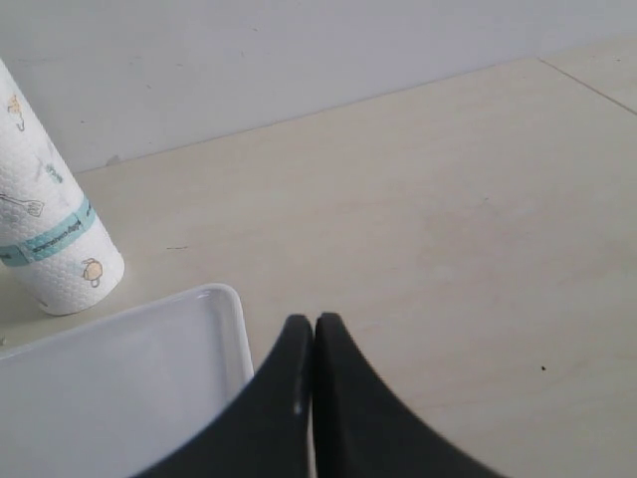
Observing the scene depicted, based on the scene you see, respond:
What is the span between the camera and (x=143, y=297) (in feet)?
1.389

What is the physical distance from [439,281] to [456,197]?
0.109 meters

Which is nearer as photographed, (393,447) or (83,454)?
(393,447)

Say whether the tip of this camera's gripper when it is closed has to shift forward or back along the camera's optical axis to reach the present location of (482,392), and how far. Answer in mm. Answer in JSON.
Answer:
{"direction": "forward", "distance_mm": 166}

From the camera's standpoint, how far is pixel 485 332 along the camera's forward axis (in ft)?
1.052

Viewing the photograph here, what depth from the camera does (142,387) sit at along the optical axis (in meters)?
0.342

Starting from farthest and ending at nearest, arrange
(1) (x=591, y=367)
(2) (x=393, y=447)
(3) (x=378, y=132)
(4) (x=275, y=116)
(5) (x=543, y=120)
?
(4) (x=275, y=116), (3) (x=378, y=132), (5) (x=543, y=120), (1) (x=591, y=367), (2) (x=393, y=447)

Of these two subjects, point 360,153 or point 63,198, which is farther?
point 360,153

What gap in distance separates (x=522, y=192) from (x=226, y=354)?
11.13 inches

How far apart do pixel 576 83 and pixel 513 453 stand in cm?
47.2

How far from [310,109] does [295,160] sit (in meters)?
0.125

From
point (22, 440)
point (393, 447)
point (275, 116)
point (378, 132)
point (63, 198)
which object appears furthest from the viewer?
point (275, 116)

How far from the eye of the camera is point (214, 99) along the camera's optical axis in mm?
638

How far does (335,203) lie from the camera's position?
48.0 centimetres

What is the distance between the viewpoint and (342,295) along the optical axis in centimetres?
37.5

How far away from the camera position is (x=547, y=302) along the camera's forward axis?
12.98 inches

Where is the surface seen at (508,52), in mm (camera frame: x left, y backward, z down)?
(-254, -659, -220)

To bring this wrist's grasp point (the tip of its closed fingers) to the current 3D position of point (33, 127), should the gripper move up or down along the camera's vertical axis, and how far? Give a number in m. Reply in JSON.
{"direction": "up", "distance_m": 0.099}

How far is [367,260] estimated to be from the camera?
0.401 m

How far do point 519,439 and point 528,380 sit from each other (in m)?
0.038

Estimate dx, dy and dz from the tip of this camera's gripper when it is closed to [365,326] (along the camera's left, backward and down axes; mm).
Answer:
(-35, -225, 44)

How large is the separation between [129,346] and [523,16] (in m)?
0.597

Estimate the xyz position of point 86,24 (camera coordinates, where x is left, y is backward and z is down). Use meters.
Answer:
(0.264, -0.566, -0.221)

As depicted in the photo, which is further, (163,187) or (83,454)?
(163,187)

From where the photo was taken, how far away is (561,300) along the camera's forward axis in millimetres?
329

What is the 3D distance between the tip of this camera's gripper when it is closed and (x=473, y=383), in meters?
0.207

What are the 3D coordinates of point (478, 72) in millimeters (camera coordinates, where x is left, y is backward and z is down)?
(-217, -666, -196)
